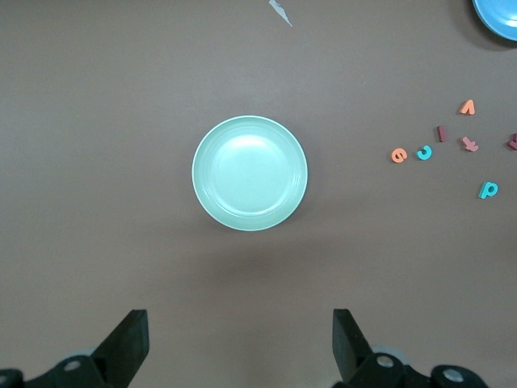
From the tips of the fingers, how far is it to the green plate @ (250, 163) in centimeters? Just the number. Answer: 40.3
